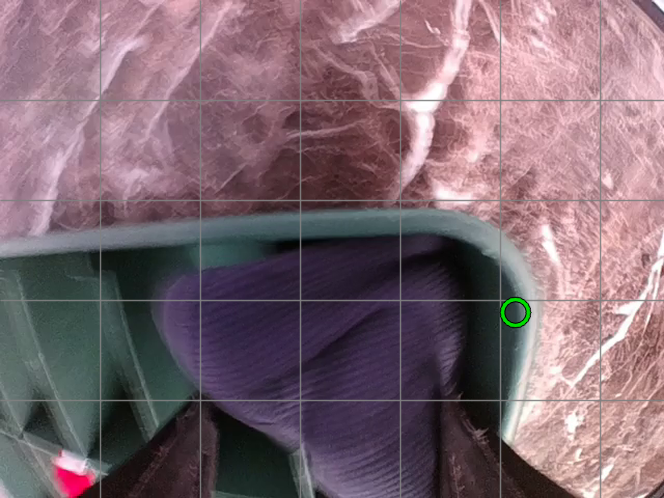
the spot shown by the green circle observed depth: 7.4 cm
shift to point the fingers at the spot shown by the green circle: right 4.5 cm, up 4.2 cm
